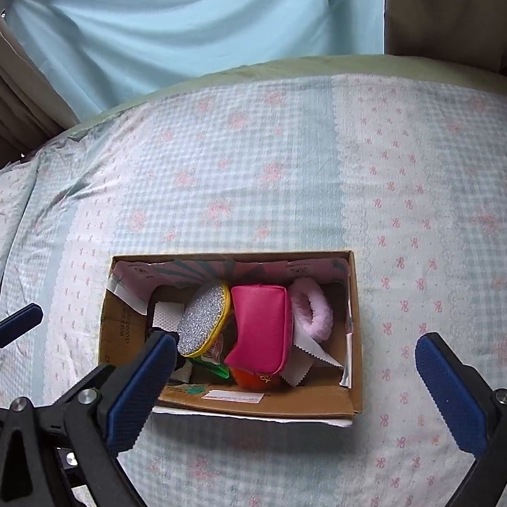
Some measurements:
Based on the image, is the pink pouch less than 8 centimetres across? Format: JSON
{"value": true}
For horizontal centring in the photo, must the cardboard box at column 330, row 396 travel left or right? Format: JSON
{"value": "left"}
Toward the cardboard box at column 330, row 396, how far does the pink pouch at column 263, row 313 need to go in each camera direction: left/right, up/down, forward/back? Report lengths in centimetres. Count right and up and forward as positive. Format: JSON
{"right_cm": 7, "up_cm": -9, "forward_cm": -2}
